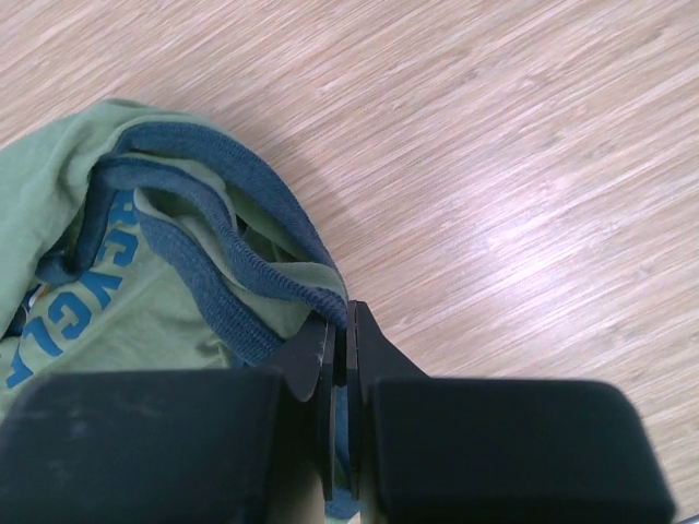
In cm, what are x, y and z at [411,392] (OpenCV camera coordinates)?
(0.6, 1.2, 3.9)

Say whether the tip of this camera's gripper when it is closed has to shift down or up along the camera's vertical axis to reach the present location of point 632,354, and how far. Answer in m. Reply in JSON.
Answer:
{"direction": "down", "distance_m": 0.032}

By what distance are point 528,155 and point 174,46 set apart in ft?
0.68

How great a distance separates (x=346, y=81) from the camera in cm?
23.3

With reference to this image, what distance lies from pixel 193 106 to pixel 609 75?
0.23 m

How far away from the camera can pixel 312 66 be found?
0.23m

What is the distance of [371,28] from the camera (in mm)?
229

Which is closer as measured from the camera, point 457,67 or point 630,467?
point 630,467

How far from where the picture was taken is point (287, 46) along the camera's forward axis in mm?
235

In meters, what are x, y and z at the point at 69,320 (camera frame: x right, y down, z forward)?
(-0.156, 0.033, 0.234)

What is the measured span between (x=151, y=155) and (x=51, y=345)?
0.469ft

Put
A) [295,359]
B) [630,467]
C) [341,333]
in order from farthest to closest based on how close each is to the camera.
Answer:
[341,333]
[295,359]
[630,467]

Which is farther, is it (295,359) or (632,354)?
(632,354)

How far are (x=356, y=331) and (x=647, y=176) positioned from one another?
0.646 ft

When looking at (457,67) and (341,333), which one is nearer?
(341,333)

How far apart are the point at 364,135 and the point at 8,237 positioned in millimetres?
173

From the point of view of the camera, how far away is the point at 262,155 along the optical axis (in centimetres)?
24.2

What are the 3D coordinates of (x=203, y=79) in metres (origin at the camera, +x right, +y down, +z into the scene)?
(-0.084, -0.104, 0.241)

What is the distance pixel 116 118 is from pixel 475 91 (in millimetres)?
173

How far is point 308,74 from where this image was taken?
23.5 centimetres

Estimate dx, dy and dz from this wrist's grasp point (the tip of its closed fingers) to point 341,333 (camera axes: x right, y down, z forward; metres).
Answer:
(0.000, 0.002, -0.028)

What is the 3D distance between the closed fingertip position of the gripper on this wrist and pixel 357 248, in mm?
95

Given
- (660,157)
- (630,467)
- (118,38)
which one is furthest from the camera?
(118,38)

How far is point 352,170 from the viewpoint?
0.778 feet

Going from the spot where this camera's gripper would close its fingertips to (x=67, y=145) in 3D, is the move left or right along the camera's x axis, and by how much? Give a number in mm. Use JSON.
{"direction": "left", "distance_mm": 105}

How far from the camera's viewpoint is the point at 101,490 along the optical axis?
0.097 ft

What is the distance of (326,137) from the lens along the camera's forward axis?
0.24 m
